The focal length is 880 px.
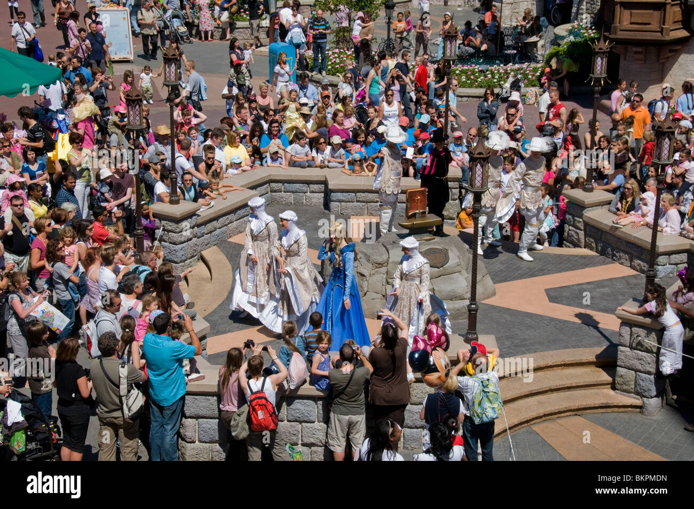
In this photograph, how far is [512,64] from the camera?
1100 inches

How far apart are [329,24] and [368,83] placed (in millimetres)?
8635

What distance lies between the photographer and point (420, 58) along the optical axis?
23.7m

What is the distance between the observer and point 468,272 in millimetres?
13930

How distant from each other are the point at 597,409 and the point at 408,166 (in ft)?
22.3

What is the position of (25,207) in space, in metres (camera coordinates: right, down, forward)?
(-4.91, -0.72, 13.51)

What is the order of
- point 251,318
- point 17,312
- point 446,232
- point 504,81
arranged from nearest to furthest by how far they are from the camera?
point 17,312, point 251,318, point 446,232, point 504,81

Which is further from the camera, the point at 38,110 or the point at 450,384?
the point at 38,110

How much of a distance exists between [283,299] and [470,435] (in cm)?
384

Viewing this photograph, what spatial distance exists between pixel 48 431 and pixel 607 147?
1132 cm

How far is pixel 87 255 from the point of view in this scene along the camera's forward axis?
11945 mm

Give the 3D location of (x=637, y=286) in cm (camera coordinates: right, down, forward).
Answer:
(472, 51, 1435)

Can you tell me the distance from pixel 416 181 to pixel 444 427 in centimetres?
864

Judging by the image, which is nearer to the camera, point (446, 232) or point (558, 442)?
point (558, 442)

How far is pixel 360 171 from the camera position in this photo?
56.3 feet

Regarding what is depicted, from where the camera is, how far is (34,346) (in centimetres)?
1036

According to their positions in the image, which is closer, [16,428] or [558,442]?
[16,428]

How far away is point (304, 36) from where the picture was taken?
26.6 m

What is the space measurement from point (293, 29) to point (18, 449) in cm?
1870

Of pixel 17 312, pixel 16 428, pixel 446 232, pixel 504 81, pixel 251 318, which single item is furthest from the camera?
pixel 504 81

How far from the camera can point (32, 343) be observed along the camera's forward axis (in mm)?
10328

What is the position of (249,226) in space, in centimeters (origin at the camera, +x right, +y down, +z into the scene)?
(-141, -41, 1277)
